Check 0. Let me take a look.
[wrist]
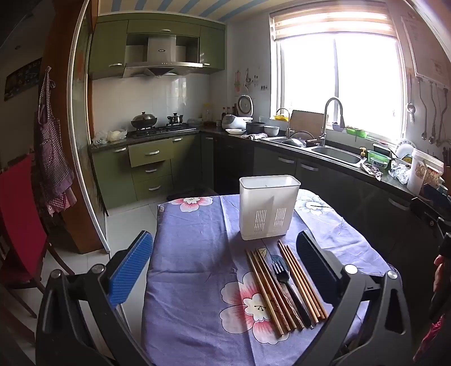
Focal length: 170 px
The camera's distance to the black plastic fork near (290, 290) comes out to 284 millimeters.
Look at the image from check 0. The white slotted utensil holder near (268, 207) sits 396 millimeters from the camera.
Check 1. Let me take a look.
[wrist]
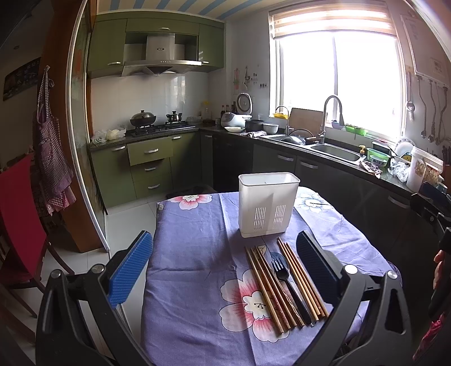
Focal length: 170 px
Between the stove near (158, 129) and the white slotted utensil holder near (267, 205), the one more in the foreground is the white slotted utensil holder.
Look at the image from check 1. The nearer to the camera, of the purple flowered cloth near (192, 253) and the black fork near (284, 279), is the black fork.
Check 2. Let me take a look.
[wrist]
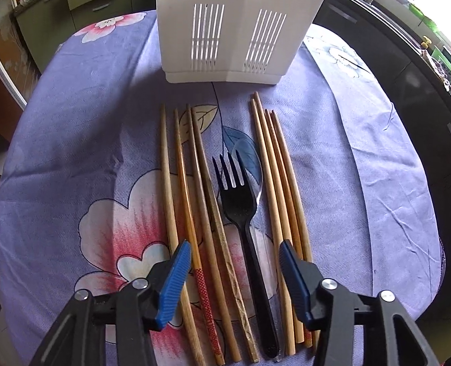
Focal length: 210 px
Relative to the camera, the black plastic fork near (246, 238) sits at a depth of 146 millimeters.
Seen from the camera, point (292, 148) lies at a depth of 188 millimeters.
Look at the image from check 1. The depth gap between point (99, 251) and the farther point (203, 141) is 812 millimeters.
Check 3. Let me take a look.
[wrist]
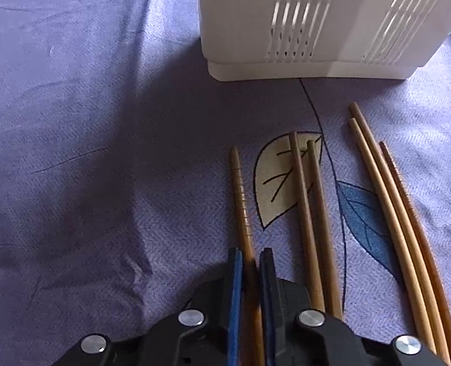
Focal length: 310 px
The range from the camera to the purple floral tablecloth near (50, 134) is 150 millimeters.
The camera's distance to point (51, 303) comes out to 119 millimeters.
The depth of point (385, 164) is 143 millimeters.
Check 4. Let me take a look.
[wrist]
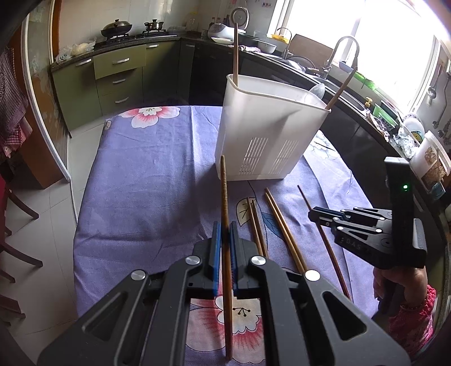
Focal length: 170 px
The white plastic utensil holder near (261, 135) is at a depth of 211 millimeters.
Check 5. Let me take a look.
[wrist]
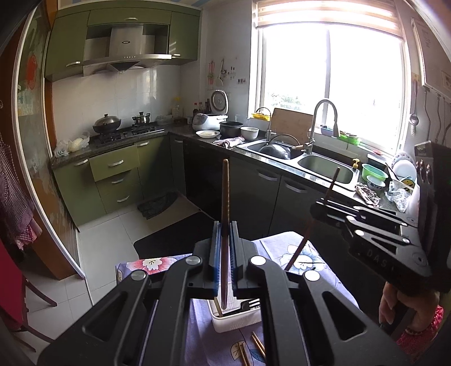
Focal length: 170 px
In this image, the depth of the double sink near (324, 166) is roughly 1061 millimeters.
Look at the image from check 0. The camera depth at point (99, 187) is 1489 millimeters.
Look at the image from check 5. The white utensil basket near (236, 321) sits 234 millimeters from the camera.
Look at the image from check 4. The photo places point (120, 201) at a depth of 226 millimeters.
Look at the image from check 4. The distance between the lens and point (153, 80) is 1408 millimeters.
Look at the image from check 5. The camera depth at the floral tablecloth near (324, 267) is 426 millimeters.
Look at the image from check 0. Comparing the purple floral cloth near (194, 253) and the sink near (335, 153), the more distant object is the sink.
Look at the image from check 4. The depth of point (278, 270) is 70 millimeters.
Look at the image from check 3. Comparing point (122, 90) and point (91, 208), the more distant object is point (122, 90).
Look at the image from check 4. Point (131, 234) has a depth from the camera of 201 millimeters.
